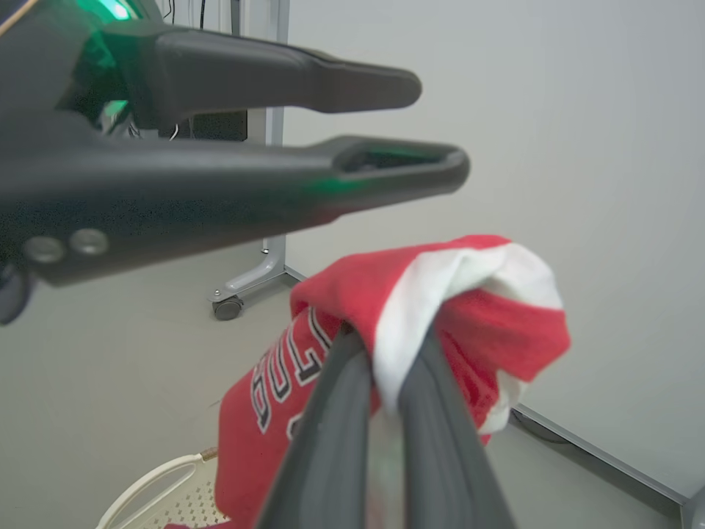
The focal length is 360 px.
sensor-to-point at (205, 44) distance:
9 cm
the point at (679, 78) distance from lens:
36 cm
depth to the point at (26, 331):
77 cm
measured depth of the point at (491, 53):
48 cm
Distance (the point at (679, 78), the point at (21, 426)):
105 cm
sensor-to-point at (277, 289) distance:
98 cm
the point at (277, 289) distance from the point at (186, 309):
22 cm
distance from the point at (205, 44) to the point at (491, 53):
52 cm
